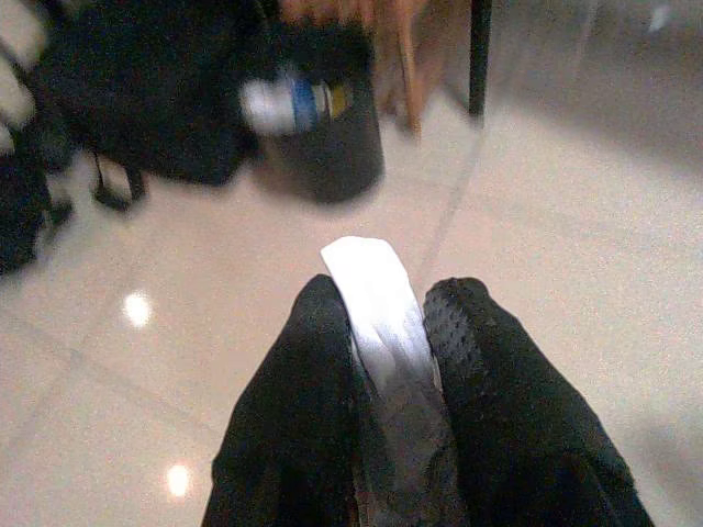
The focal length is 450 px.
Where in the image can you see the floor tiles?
[136,309]

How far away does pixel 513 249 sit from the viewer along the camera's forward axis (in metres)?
0.774

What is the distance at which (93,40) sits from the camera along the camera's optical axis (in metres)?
0.917

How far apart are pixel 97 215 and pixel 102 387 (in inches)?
16.71

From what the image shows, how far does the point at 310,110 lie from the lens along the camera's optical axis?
798 millimetres

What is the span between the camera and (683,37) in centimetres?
89.2

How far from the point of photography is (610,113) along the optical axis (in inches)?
33.58

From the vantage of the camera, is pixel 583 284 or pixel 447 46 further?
pixel 447 46

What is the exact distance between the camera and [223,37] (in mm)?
813

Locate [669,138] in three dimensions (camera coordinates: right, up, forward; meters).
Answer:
(0.580, 0.233, 0.815)

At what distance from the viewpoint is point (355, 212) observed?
2.844ft

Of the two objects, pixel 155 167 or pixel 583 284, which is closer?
pixel 583 284

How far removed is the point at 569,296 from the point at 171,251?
752 mm

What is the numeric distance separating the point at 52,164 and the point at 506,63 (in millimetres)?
1027

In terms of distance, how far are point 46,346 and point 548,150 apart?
106.5 centimetres

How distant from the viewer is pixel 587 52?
927 millimetres

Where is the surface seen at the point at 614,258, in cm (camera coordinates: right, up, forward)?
(42.8, 1.1, 73.1)
